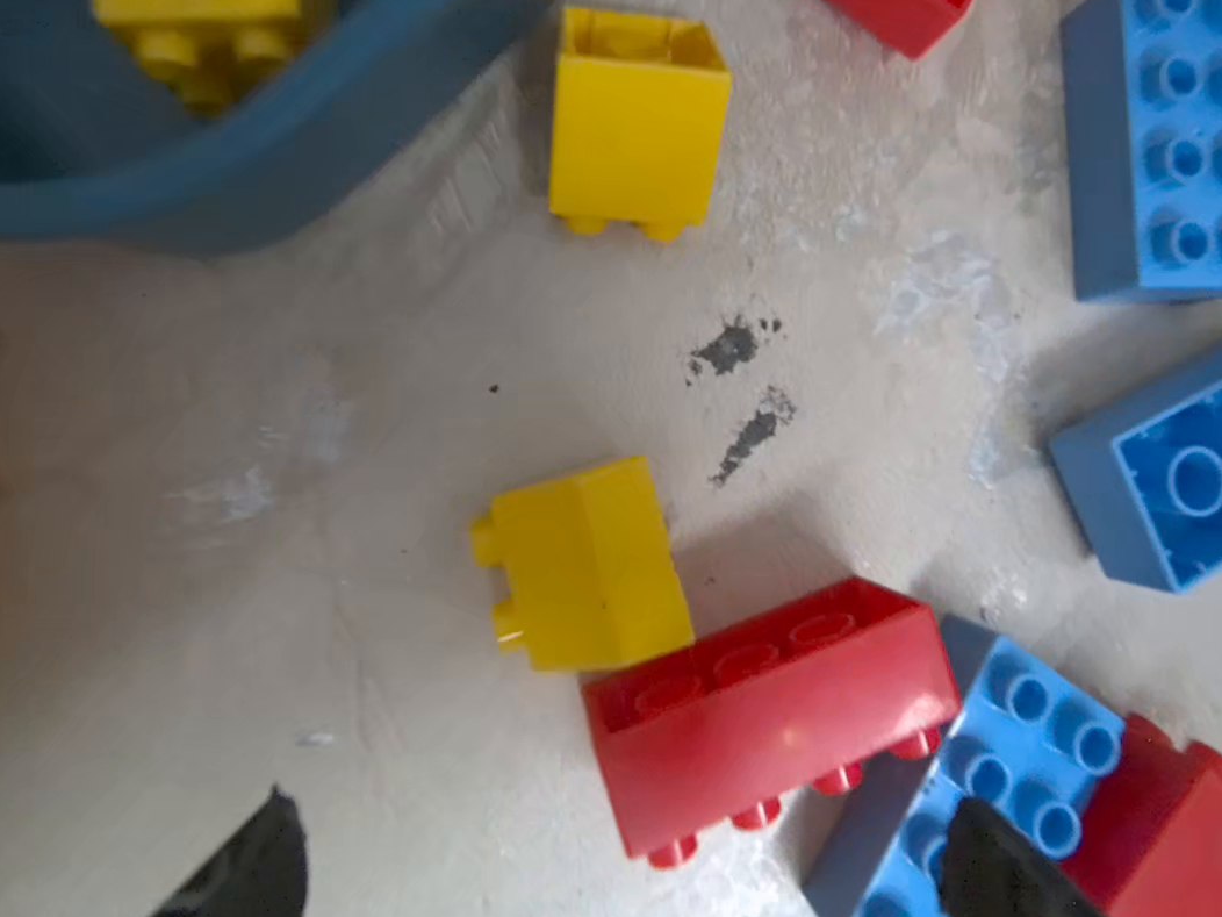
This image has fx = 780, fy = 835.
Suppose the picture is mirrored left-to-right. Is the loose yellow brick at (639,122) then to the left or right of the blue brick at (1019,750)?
right
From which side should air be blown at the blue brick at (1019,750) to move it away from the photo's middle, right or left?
left
